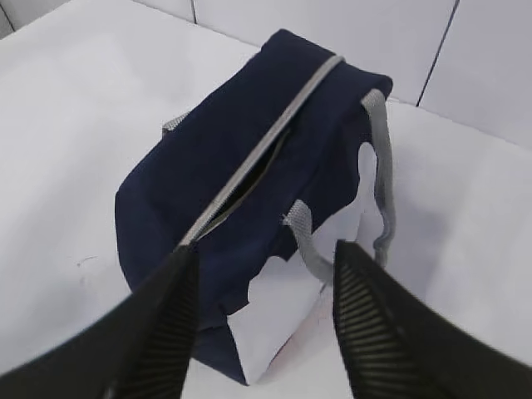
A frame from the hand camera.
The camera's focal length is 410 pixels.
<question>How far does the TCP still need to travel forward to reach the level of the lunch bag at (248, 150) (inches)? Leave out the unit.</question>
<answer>4.7</answer>
